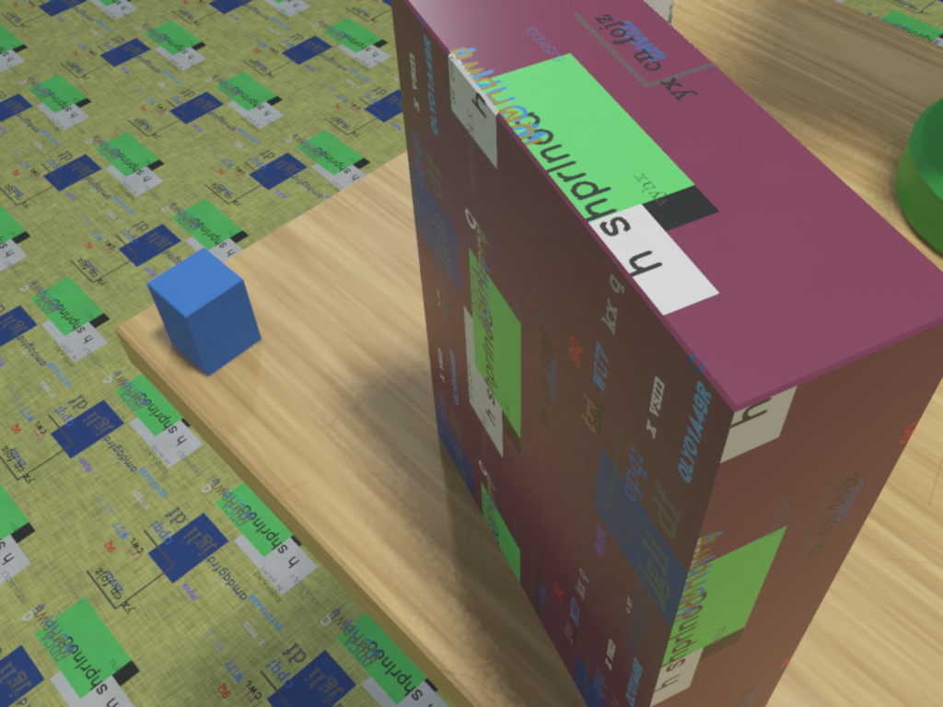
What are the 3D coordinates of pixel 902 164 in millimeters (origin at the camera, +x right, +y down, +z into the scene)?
(231, -101, 528)

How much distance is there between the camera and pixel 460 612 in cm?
39.3

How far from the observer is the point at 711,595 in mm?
245

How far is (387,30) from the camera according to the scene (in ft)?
7.25

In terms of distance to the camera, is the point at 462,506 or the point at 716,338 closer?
the point at 716,338

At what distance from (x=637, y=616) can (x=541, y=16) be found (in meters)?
0.17

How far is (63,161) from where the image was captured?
1.96 meters

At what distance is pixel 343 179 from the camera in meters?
1.89

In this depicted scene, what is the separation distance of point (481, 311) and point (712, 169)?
106mm

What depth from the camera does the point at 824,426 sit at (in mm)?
201

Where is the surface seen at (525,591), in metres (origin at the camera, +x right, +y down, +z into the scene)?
(0.022, 0.095, 0.395)

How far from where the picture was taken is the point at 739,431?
0.18 m

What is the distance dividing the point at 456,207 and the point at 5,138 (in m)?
2.00

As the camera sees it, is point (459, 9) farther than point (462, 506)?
No

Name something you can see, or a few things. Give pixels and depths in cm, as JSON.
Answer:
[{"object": "block", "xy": [205, 310], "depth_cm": 44.8}]

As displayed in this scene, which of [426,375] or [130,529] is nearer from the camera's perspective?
[426,375]

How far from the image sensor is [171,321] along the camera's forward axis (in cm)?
46.3

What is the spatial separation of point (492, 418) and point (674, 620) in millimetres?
116
